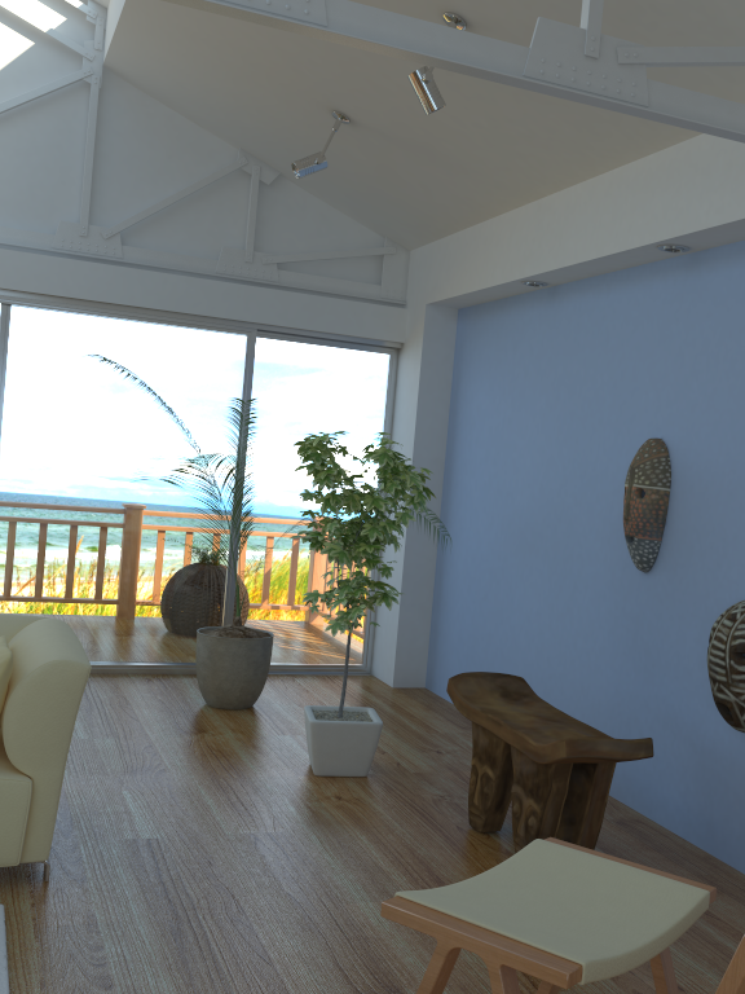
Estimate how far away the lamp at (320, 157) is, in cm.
536.1
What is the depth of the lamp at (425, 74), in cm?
409.8
